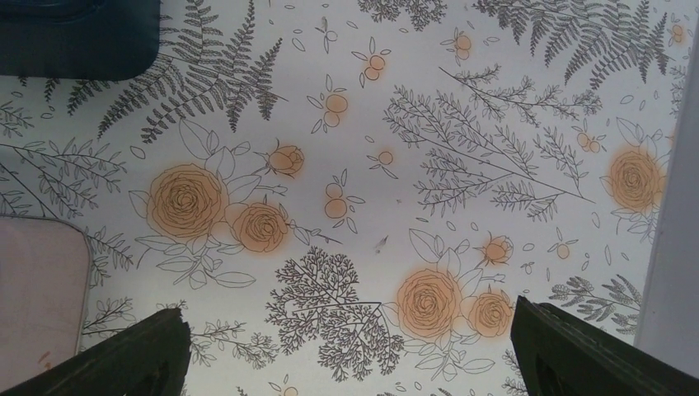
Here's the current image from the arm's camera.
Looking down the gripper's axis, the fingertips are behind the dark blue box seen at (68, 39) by 3 in.
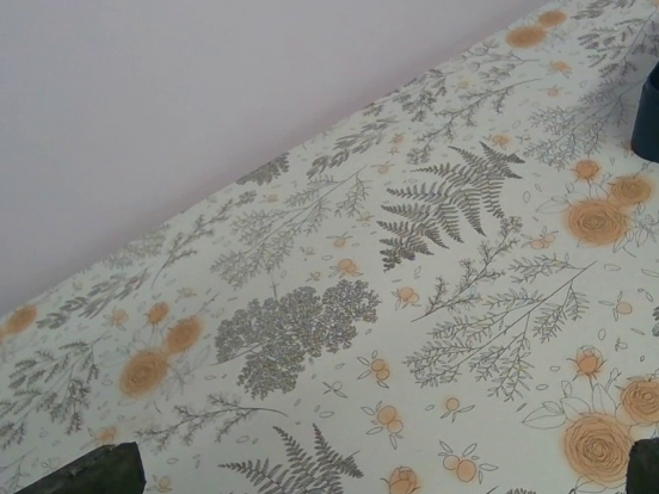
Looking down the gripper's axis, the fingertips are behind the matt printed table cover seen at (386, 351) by 9 in.
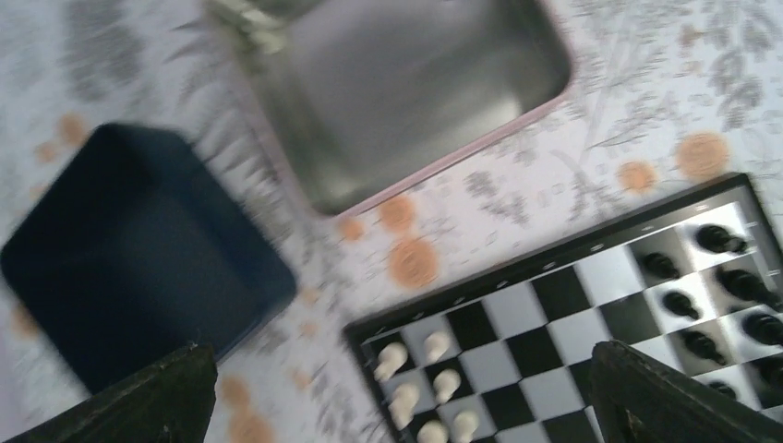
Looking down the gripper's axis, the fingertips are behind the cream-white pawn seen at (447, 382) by 5 in.
